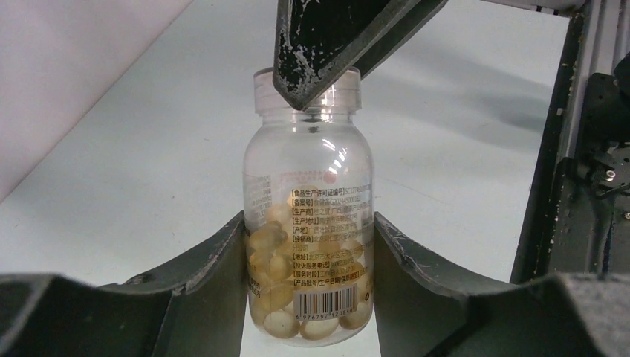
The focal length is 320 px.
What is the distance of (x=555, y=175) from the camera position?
1.435 ft

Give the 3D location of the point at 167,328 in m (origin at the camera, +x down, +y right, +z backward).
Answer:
(0.028, -0.029, -0.060)

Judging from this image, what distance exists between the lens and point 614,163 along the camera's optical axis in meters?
0.423

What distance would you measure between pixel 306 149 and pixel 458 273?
0.061 meters

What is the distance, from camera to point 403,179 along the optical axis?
17.75 inches

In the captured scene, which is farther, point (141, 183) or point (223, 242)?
point (141, 183)

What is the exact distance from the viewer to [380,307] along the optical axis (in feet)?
0.390

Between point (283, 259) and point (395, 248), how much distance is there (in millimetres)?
38

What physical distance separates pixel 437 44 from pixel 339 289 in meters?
0.568

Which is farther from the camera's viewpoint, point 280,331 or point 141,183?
point 141,183

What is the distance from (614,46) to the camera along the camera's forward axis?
0.525 metres

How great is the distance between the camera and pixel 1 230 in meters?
0.464

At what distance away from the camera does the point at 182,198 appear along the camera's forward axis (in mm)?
465

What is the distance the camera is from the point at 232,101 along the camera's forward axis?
54.0 cm

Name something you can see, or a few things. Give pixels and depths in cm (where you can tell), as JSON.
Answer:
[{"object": "pale yellow pills", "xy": [269, 245], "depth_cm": 11.3}, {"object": "small clear bottle", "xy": [308, 149]}]

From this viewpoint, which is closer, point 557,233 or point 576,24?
point 557,233

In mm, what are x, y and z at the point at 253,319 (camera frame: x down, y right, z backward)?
(53, -24, -120)

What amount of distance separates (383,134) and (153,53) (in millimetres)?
468
